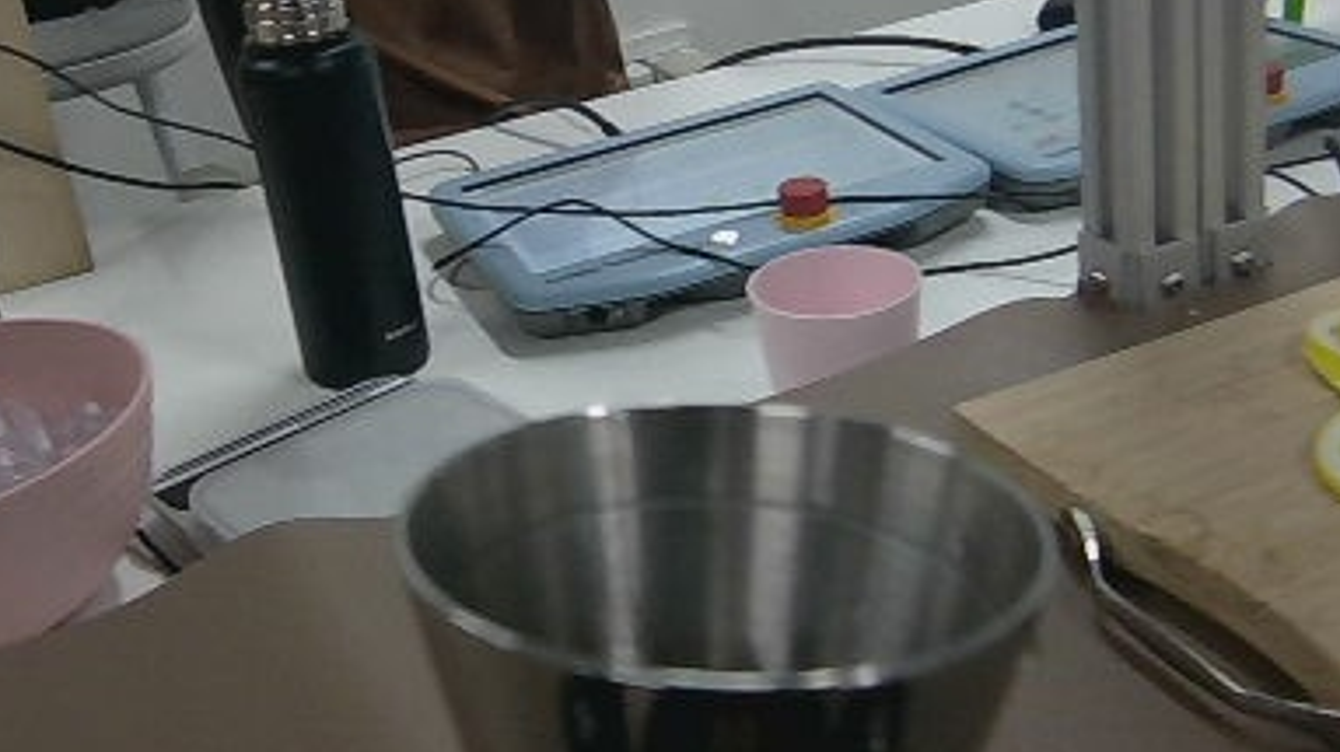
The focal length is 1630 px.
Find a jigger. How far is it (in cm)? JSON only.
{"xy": [725, 627], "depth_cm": 19.3}
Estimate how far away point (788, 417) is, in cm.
19.7
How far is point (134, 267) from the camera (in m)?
1.073
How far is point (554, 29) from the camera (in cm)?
157.8
